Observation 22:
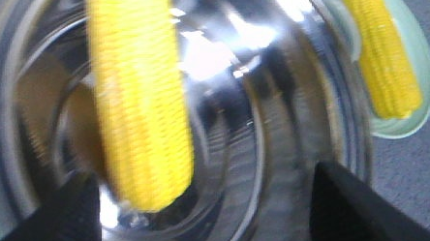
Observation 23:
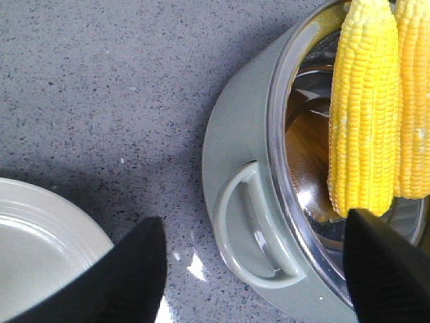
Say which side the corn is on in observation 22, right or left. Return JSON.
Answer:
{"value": "right"}
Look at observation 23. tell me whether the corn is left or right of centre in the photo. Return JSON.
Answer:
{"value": "right"}
